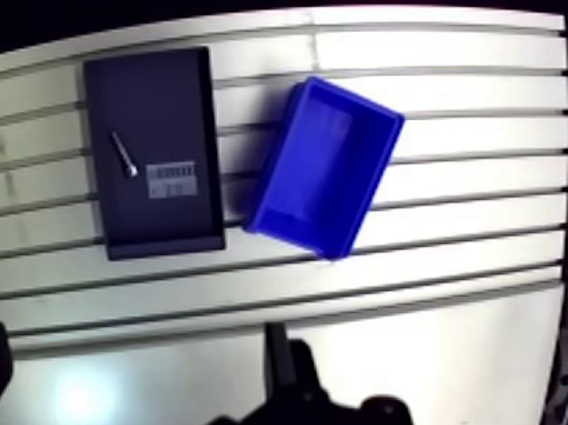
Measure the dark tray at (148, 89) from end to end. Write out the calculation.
Actual size ≈ 20.6 cm
Opposite edges: (145, 54), (165, 252)
Size in pixels = √((165 − 145)² + (252 − 54)²) = 199 px
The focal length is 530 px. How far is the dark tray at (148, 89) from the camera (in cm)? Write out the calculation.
Distance from the camera = focal length × actual size ÷ size in pixels = 530 × 20.6 ÷ 199 = 54.9 cm
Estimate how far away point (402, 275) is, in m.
0.60
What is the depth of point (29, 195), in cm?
54.9
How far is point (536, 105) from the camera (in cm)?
53.5
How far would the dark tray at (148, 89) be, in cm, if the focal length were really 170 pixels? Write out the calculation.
Distance from the camera = focal length × actual size ÷ size in pixels = 170 × 20.6 ÷ 199 = 17.6 cm
